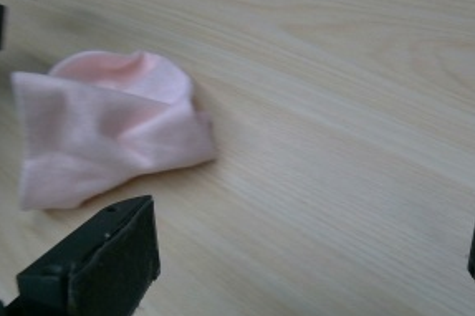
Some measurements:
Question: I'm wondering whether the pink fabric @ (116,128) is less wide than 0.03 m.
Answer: nope

